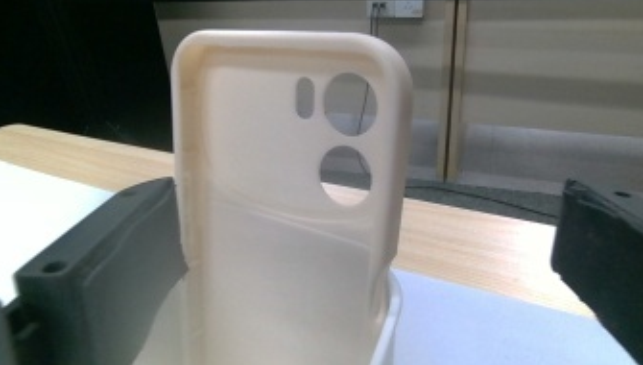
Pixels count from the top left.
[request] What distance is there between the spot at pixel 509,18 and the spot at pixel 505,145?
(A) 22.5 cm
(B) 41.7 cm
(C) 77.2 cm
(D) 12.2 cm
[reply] (B) 41.7 cm
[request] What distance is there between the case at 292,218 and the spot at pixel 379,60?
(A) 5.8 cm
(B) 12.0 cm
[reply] (A) 5.8 cm
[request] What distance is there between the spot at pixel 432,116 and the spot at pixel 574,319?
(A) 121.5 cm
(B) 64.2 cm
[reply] (A) 121.5 cm
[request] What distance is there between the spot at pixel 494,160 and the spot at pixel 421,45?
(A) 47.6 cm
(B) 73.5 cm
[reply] (A) 47.6 cm
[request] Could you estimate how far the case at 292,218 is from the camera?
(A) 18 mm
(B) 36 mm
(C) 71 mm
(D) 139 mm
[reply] (D) 139 mm
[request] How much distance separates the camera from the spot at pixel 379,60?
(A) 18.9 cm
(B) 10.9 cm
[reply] (B) 10.9 cm
